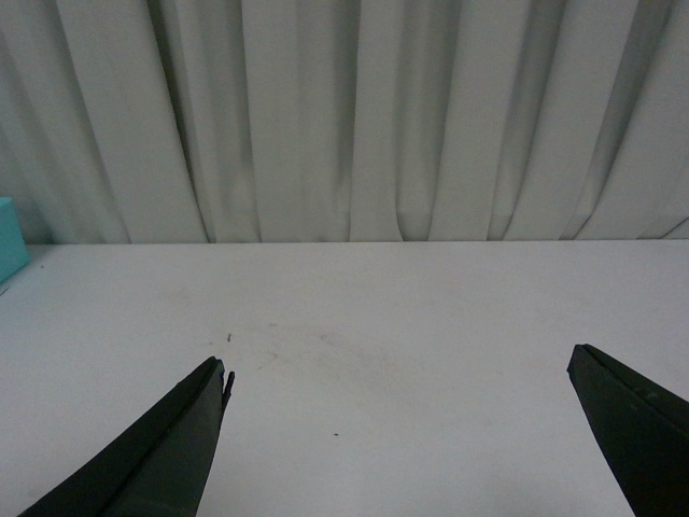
Say the depth of point (141,394). (Unit: millimeters)
Roughly 426 mm from the viewpoint.
Is the distance from the camera to point (623,355) greater than the distance to point (412,451)? (yes/no)
yes
Let me know the depth of point (420,420). (Unit: millimeters)
That's 398 mm.
Which is more close to camera, point (605,172) or point (469,485)?
It looks like point (469,485) is nearer.
Compute the depth of point (20,242) in camera coordinates. (Unit: millimeters)
617 mm.
Between point (420,420) and point (412,451), how far is it in millimeters?
Just about 35 mm.
how far is point (20,242) from point (141,394) in real life
(Unit: millimeters)
roughly 367 mm
